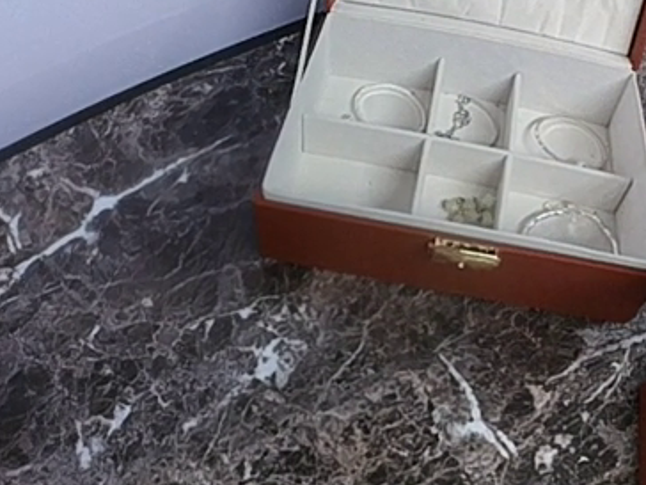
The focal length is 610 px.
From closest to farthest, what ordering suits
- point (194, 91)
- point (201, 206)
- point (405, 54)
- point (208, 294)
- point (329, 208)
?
point (329, 208)
point (208, 294)
point (201, 206)
point (405, 54)
point (194, 91)

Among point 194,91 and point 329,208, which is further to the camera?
point 194,91

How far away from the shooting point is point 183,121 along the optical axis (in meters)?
0.435

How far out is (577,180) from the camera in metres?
0.367

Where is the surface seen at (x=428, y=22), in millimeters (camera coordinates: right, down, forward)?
(73, -155, 405)

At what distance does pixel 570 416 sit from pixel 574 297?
68mm

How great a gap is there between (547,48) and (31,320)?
0.386m

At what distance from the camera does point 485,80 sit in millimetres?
423

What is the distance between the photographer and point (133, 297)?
358mm

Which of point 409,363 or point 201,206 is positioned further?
point 201,206

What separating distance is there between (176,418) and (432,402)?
13.9 centimetres

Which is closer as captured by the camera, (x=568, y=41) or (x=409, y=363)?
(x=409, y=363)

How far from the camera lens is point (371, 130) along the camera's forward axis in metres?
0.380

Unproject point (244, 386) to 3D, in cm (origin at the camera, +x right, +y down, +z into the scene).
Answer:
(-4.4, 7.9, 32.8)

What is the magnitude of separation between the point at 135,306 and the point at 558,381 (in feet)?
0.824

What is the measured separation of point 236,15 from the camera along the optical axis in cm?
47.9

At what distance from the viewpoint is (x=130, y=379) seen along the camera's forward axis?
32.9 centimetres

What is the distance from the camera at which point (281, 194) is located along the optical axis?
0.322 meters

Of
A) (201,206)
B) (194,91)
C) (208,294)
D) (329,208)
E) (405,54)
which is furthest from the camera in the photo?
(194,91)

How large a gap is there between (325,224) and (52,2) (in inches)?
10.09

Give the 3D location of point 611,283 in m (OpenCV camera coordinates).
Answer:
(0.158, 0.023, 0.309)

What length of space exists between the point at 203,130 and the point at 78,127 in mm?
101

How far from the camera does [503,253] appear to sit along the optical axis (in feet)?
1.016
